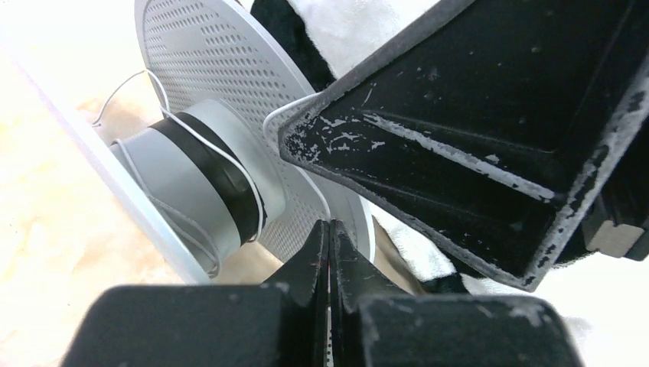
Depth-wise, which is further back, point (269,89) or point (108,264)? Point (108,264)
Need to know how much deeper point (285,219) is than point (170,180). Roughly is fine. 5 cm
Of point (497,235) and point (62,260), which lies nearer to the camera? Point (497,235)
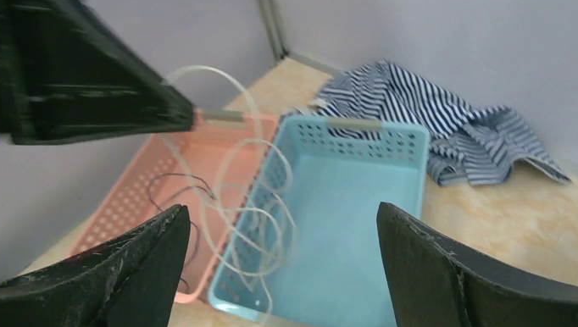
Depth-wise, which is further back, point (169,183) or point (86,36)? Point (169,183)
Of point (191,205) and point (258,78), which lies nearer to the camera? Point (191,205)
